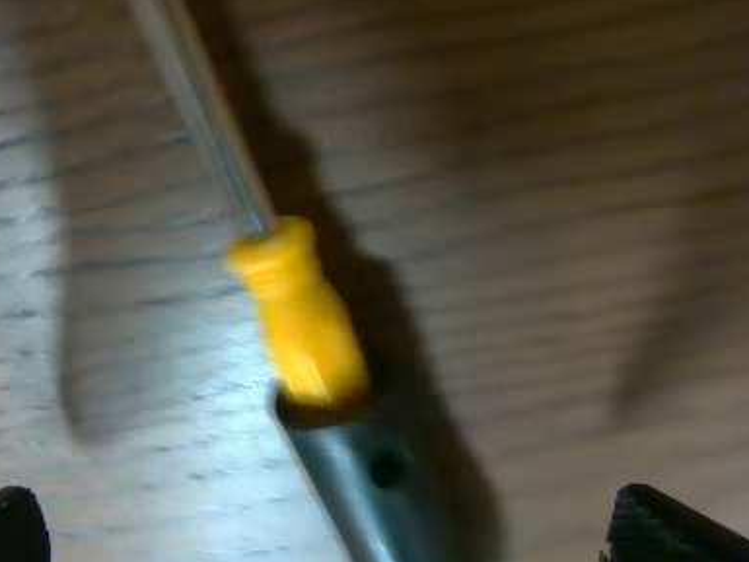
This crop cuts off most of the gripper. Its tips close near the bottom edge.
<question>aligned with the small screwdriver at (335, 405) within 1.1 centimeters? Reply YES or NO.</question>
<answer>NO</answer>
